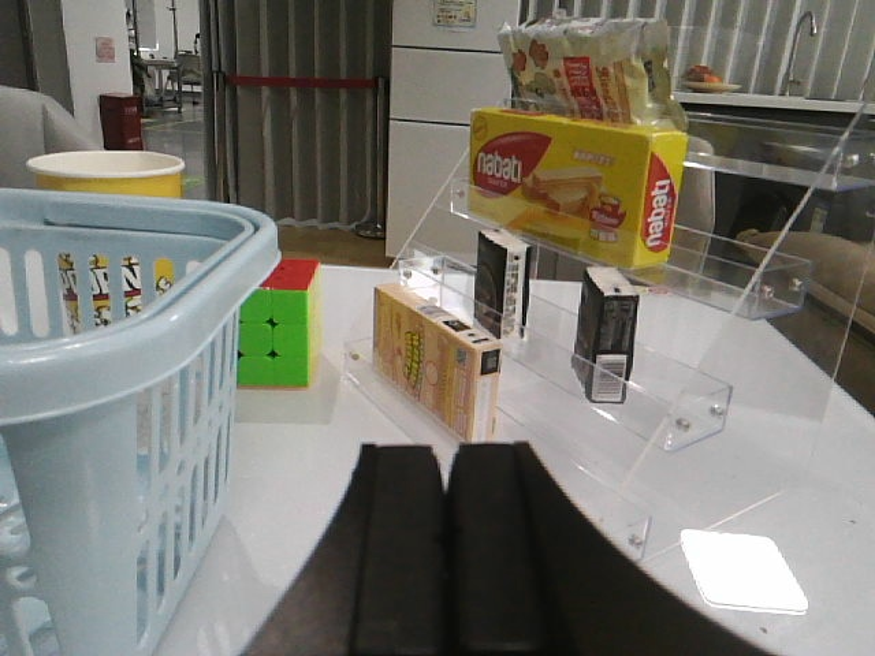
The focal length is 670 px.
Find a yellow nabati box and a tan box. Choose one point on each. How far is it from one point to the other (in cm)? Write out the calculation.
Yellow nabati box: pixel (591, 187), depth: about 47.6 cm
Tan box: pixel (445, 362), depth: about 50.3 cm
Difference across the image: about 16.2 cm
Depth difference = 50.3 - 47.6 = 2.7 cm
Straight-line distance = sqrt(difference across the image^2 + depth difference^2) = sqrt(16.2^2 + 2.7^2) = 16.4 cm
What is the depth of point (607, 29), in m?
0.47
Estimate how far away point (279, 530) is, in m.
0.41
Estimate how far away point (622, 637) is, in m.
0.07
